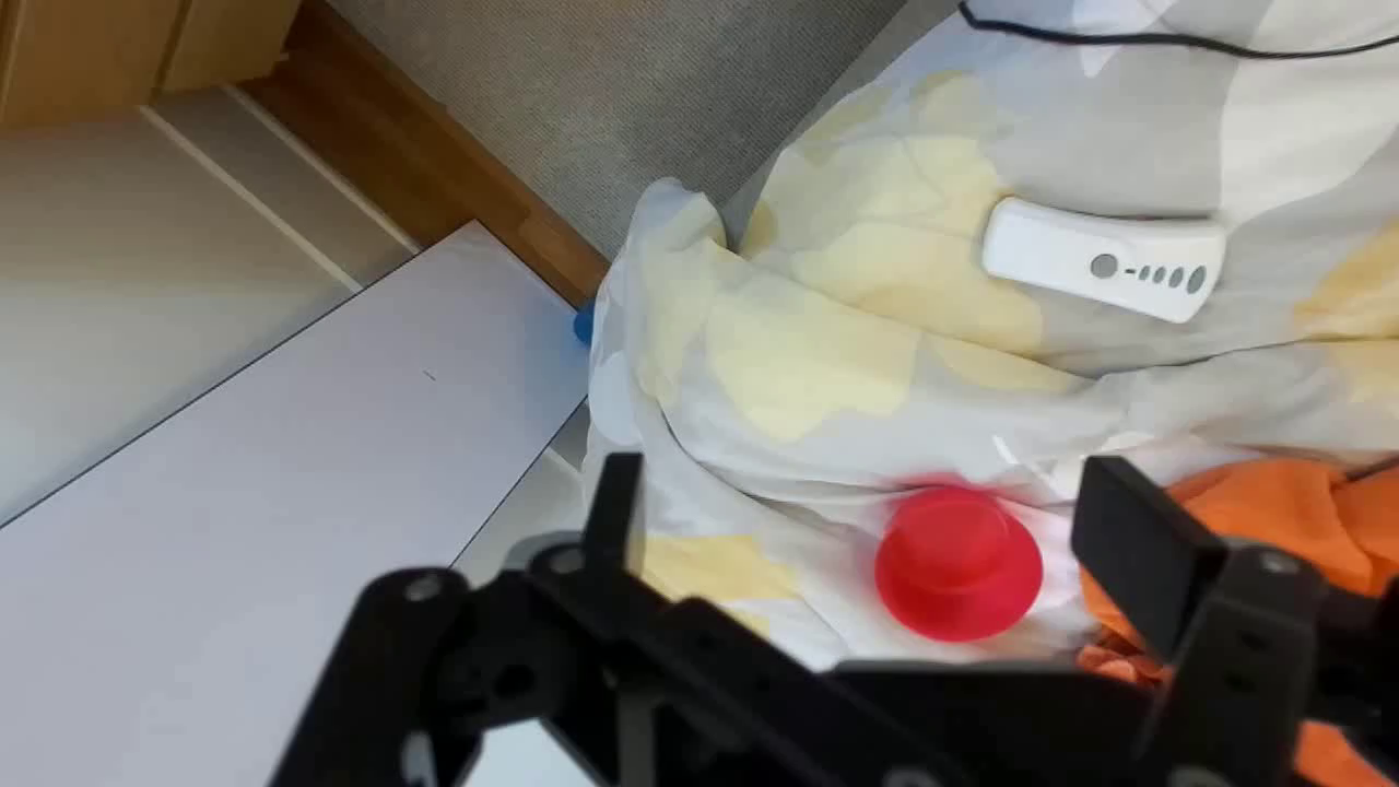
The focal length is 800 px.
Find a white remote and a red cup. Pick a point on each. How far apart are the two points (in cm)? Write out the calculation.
White remote: pixel (1133, 263), depth ≈ 48.0 cm
Red cup: pixel (959, 566), depth ≈ 61.2 cm
Gap in the image plane ≈ 21.8 cm
Depth gap = 61.2 - 48.0 = 13.2 cm
Total distance = √(gap in the image plane² + depth gap²) = √(21.8² + 13.2²) = 25.5 cm
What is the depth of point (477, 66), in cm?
131.5
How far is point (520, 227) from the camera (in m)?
1.440
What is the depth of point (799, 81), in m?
1.191
